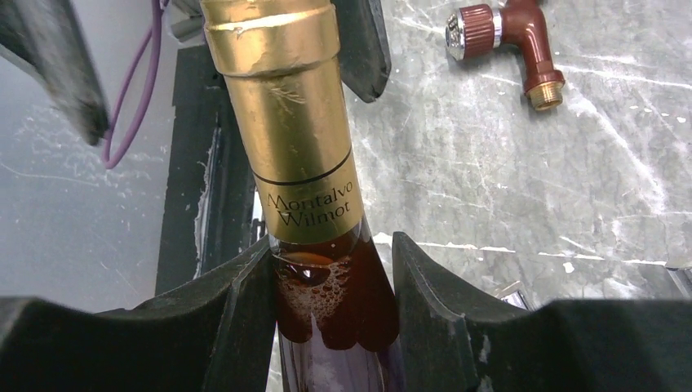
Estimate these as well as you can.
Length of the straight line joining pixel (415, 234) and pixel (192, 314)?
1) 0.527 m
2) 0.245 m
Answer: 2
From the camera, how far is pixel (270, 255)?
1) 0.115 m
2) 0.178 m
Answer: 1
Check whether the distance from the camera to pixel (521, 108) exceeds 0.1 m.
1) No
2) Yes
Answer: 2
Work out which of pixel (192, 314) and pixel (548, 197) is closer to the camera.
1) pixel (192, 314)
2) pixel (548, 197)
Answer: 1
